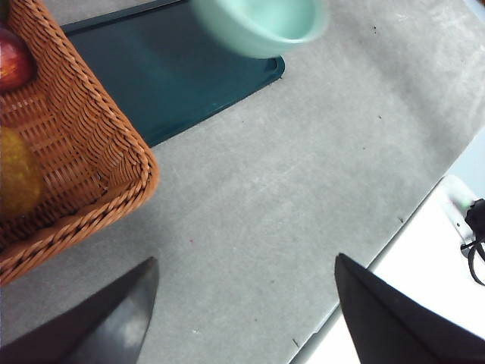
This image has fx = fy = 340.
Between the tray located at [175, 76] and the basket located at [84, 152], the end effector is closest to the basket.
